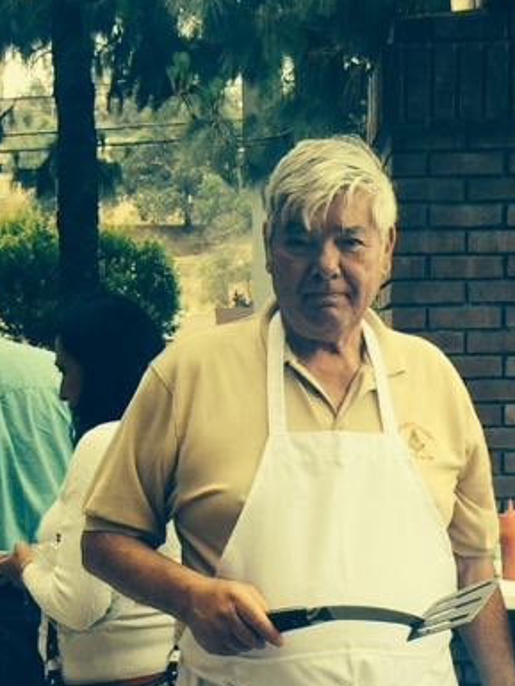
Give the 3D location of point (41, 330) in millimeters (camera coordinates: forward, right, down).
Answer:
(15556, -2494, -122)

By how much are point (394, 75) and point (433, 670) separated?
2.77 metres

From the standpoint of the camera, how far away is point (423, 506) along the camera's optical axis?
219cm

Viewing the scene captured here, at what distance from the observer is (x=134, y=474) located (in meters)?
2.20

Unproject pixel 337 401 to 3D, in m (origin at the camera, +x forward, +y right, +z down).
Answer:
(2.22, 0.13, 0.10)

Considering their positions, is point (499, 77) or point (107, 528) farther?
point (499, 77)

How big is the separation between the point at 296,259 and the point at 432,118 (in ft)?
8.36

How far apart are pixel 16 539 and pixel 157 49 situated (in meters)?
8.32

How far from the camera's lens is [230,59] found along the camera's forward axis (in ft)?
33.2

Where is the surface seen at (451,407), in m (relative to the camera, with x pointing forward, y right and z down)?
(2.31, 0.34, 0.11)

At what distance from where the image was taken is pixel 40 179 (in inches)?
544

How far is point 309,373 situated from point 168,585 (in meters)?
0.42

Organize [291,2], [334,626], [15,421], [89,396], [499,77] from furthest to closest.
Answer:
[291,2], [499,77], [15,421], [89,396], [334,626]

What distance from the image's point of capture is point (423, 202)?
460 centimetres

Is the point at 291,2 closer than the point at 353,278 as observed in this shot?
No

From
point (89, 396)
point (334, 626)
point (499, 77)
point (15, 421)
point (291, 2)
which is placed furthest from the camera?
point (291, 2)

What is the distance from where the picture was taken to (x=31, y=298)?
19664mm

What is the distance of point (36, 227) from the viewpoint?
68.7ft

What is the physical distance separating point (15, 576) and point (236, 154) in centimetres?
938

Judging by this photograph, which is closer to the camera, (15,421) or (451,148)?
(15,421)

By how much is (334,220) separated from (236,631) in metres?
0.66

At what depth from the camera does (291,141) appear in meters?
9.96

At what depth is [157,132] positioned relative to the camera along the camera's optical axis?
5114 centimetres
